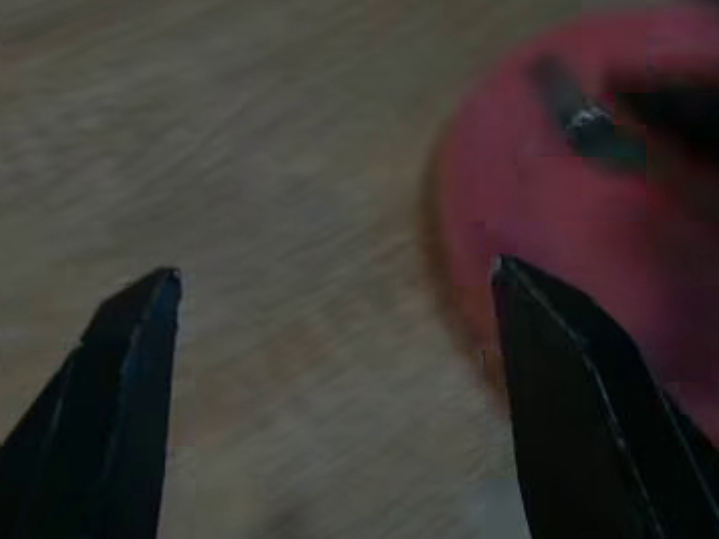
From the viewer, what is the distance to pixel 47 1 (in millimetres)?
324

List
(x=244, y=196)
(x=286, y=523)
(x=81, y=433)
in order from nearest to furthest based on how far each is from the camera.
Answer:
(x=81, y=433)
(x=286, y=523)
(x=244, y=196)

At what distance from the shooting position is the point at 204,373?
240mm

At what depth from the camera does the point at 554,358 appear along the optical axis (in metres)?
0.093

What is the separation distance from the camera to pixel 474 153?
283 mm

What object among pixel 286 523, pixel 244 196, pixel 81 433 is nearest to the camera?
pixel 81 433

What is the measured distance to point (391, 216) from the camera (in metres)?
0.278

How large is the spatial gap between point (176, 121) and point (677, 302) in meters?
0.178

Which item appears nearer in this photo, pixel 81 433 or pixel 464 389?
pixel 81 433

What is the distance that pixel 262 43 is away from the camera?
320 mm

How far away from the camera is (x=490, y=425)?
9.44 inches

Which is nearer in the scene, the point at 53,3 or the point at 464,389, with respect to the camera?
the point at 464,389

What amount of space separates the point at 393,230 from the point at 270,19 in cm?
11.4

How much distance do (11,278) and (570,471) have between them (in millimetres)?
210

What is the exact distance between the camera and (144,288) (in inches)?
3.86

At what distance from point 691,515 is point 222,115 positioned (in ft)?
0.815

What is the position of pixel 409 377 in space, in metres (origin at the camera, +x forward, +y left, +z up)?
(0.245, -0.014, -0.031)

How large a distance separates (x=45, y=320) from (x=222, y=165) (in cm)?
8.1

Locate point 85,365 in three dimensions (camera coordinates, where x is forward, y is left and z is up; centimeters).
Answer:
(8.1, 2.7, -1.0)

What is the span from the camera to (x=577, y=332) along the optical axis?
0.295ft

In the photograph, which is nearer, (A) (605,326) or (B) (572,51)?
(A) (605,326)

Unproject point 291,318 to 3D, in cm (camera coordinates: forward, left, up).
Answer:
(25.2, 2.1, -1.5)

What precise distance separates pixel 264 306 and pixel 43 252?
75 millimetres
